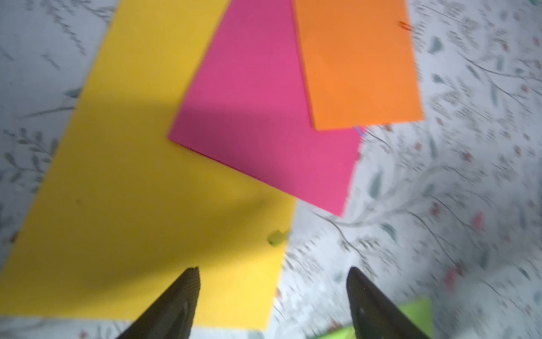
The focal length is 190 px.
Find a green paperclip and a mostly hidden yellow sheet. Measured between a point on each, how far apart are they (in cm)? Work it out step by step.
Green paperclip: at (276, 237), depth: about 14.5 cm
Mostly hidden yellow sheet: at (131, 190), depth: about 11.6 cm
Gap in the image plane: about 9.6 cm
Depth gap = 14.5 - 11.6 = 2.9 cm
Distance = sqrt(gap in the image plane^2 + depth gap^2) = sqrt(9.6^2 + 2.9^2) = 10.0 cm
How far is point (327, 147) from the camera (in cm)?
16.7
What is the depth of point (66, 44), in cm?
11.0
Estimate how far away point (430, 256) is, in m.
0.204
